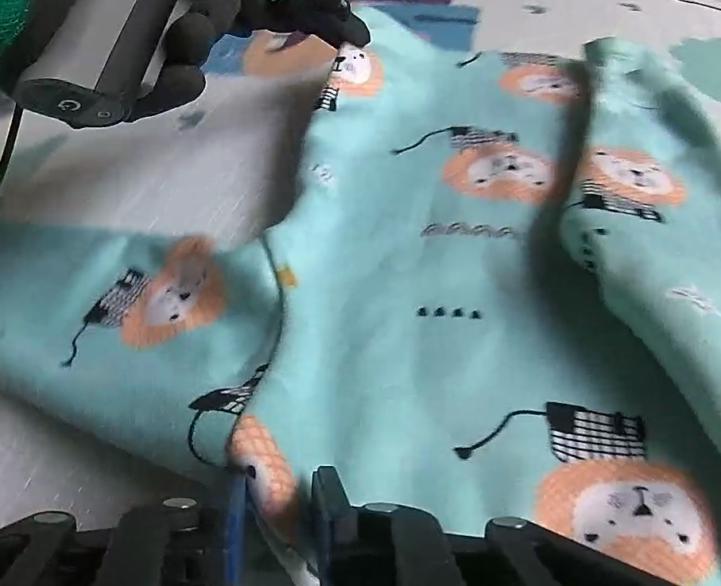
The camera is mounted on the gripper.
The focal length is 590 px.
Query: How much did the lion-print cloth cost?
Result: Can't tell from the photo.
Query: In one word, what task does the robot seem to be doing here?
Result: Folding
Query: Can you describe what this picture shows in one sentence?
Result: Teal fabric printed with cartoon lions lies on a pale patterned surface, with a dark gripper at the bottom and another black gripper holding the cloth at the upper left.
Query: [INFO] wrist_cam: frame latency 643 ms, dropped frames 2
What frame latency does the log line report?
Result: The log line reports a frame latency of 643 ms.
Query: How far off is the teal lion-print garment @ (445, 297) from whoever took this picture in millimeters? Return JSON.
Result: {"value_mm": 240}
